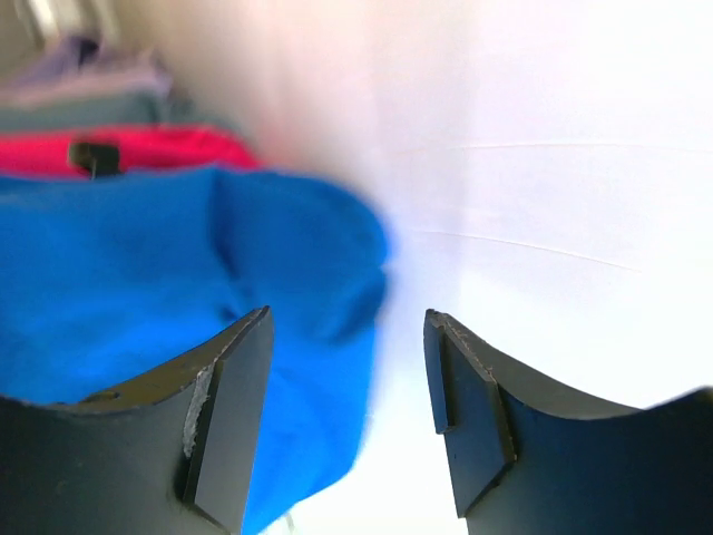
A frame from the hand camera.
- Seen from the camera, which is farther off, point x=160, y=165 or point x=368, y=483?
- Point x=368, y=483.
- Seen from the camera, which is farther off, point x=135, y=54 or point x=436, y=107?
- Point x=135, y=54.
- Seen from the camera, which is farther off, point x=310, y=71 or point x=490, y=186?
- Point x=310, y=71.
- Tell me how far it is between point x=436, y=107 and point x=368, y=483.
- About 28.9 centimeters.
